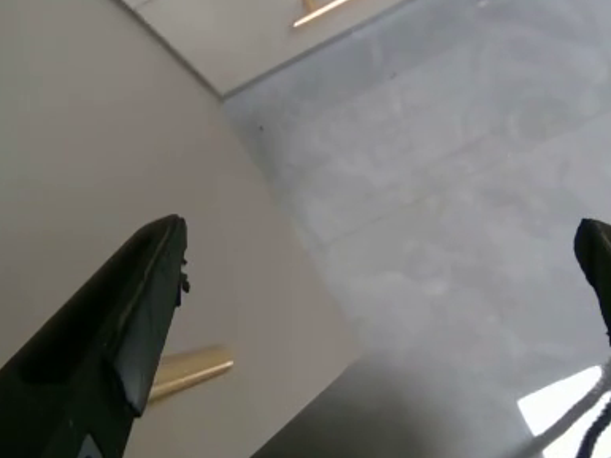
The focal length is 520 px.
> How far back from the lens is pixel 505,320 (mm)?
about 721 mm
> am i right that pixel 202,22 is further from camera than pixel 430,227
no
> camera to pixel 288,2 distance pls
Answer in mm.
about 591 mm
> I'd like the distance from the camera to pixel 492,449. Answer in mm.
about 703 mm
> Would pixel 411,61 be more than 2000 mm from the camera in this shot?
no
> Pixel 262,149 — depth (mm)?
about 843 mm
